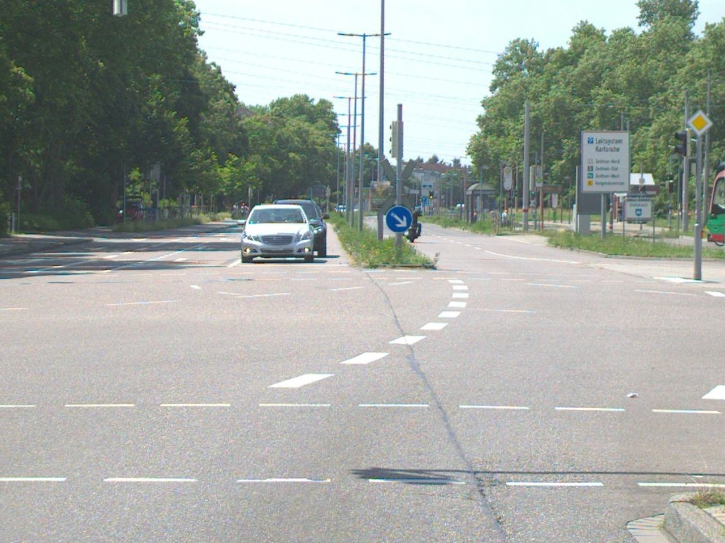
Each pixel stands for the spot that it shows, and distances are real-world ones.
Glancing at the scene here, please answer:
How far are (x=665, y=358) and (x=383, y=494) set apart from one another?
11029 millimetres

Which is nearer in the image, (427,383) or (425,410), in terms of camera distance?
(425,410)

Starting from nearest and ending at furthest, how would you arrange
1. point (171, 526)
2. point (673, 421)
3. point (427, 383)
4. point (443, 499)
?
point (171, 526) → point (443, 499) → point (673, 421) → point (427, 383)

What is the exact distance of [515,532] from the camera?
1023 cm

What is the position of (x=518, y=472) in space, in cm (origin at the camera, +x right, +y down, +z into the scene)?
(87, 111, 1259)

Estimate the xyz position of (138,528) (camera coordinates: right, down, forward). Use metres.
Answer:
(-1.02, 1.16, 10.33)

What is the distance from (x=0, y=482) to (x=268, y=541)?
8.39ft

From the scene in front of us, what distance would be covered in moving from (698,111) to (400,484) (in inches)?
1407

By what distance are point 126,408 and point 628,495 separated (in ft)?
17.5

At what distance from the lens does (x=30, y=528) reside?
10.4 meters

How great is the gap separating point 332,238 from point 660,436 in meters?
41.8

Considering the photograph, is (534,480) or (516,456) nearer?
(534,480)

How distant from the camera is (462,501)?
1132 centimetres

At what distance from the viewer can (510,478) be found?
12.6 metres

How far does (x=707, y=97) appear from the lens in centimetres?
4661

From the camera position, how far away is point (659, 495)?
1177cm

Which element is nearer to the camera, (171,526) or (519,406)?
(171,526)

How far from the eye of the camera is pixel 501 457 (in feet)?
43.7

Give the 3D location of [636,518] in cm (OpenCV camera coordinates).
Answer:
(131, 118, 1085)

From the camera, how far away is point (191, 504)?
1111 cm

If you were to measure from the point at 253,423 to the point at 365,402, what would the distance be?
63.1 inches

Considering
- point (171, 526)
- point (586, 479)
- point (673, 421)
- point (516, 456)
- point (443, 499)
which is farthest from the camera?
point (673, 421)

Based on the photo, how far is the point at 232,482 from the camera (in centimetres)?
1211
